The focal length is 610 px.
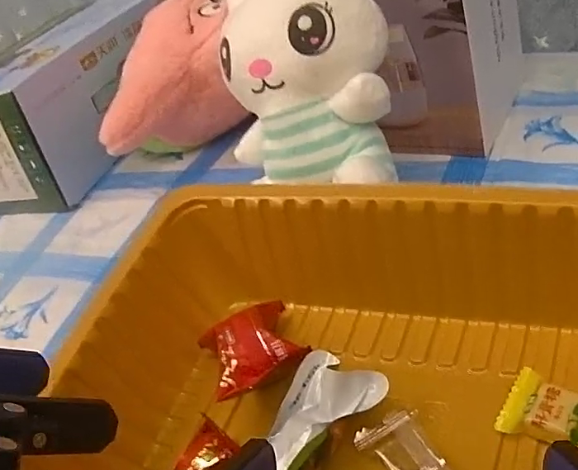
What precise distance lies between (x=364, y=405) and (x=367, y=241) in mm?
85

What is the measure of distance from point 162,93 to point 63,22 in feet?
0.932

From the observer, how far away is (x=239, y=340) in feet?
0.984

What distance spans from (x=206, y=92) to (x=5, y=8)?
95.4 cm

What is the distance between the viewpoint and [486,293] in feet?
0.938

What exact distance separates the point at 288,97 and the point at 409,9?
3.86 inches

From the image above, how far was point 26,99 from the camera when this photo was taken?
1.629ft

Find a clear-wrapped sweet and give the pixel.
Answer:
(412, 456)

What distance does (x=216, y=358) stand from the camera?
0.338 meters

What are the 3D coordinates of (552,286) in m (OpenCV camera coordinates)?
(0.121, 0.022, 0.266)

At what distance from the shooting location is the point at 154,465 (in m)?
0.298

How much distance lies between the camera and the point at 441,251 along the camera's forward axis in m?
0.287

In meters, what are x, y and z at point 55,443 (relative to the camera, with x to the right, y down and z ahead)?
(-0.078, 0.064, 0.183)

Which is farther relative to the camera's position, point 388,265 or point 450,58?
point 450,58

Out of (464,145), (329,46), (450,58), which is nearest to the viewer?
(329,46)

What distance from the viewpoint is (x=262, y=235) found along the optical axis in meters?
0.336

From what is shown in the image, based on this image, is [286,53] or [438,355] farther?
[286,53]

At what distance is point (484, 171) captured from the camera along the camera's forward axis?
0.405m
